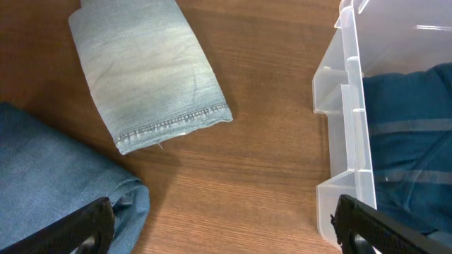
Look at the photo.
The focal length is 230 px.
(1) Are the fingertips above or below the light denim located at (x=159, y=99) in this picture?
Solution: below
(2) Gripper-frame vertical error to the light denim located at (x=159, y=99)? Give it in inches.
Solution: down: 1 inch
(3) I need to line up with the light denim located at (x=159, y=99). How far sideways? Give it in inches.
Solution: left: 3 inches
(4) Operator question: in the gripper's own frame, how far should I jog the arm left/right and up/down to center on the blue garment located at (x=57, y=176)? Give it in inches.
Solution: left: 7 inches, down: 3 inches
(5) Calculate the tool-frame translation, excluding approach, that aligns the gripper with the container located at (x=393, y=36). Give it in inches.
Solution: right: 8 inches, up: 2 inches
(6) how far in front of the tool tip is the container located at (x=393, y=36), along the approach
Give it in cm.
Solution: 23 centimetres
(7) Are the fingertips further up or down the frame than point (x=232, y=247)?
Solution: up
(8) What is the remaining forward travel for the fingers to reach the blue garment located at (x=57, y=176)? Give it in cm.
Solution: 13 centimetres
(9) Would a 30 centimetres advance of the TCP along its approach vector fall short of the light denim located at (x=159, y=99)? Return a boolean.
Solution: false
